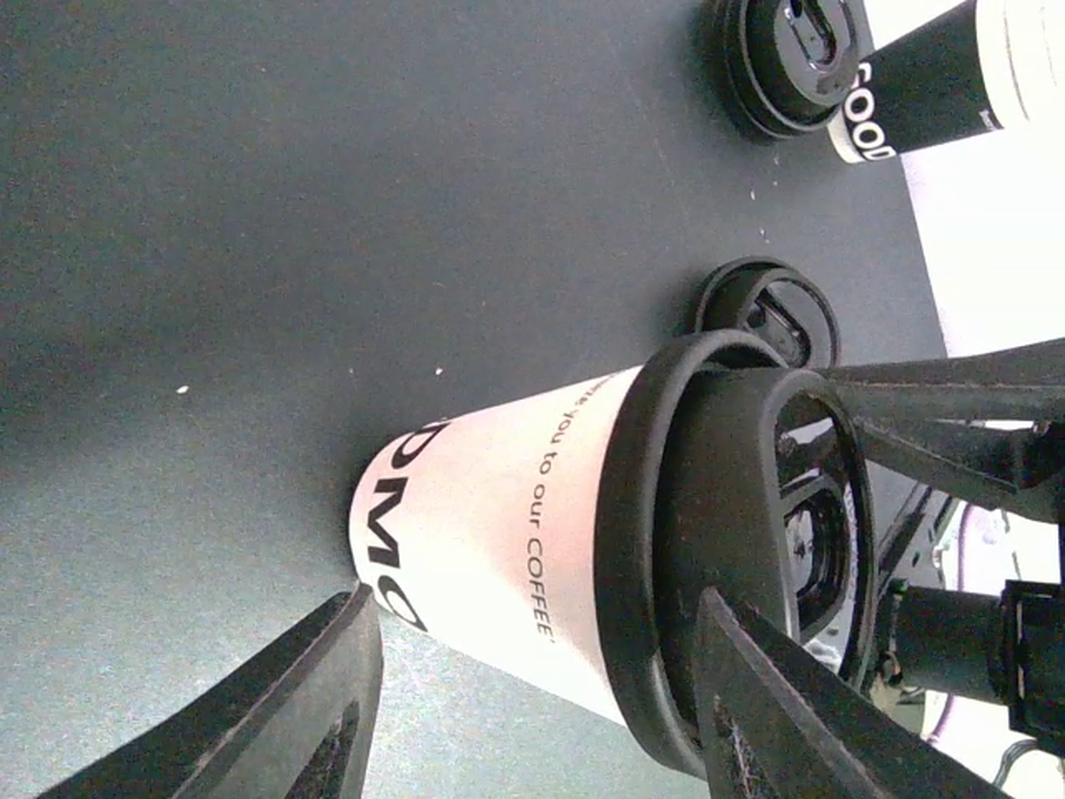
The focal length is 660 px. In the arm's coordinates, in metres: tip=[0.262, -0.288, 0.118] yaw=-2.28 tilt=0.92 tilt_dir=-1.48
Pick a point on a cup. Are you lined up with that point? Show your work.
Cup: at (977, 70)
Going straight down, the gripper lands at: (266, 573)
Error right in the picture ≈ 0.342 m
Error up in the picture ≈ 0.267 m
Picture right, in the arm's axes = (cos(yaw), sin(yaw)) = (cos(-2.28), sin(-2.28)) = (-0.651, -0.759)
Picture up, in the arm's axes = (-sin(yaw), cos(yaw)) = (0.759, -0.651)
Move = error right × picture right + error up × picture up = 0.342 × (-0.651, -0.759) + 0.267 × (0.759, -0.651) = (-0.020, -0.433) m
New position = tip + move = (0.262, -0.288) + (-0.020, -0.433) = (0.242, -0.721) m
Length of the move = √((-0.020)² + (-0.433)²) = 0.433 m
Lined up (within 0.02 m)? 0.433 ≥ 0.02, so no
